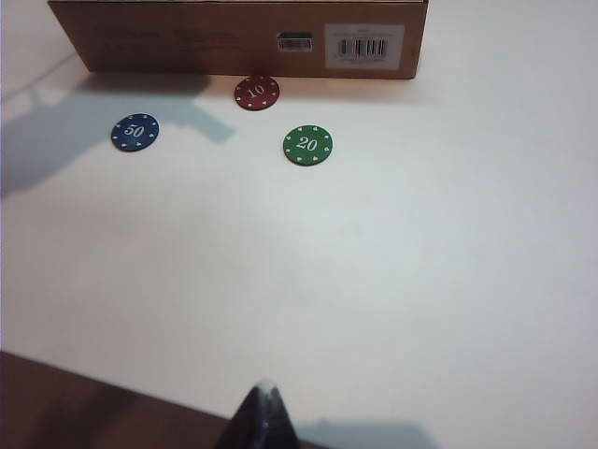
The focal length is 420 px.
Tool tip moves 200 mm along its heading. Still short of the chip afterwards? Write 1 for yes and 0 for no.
1

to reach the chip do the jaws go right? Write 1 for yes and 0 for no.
0

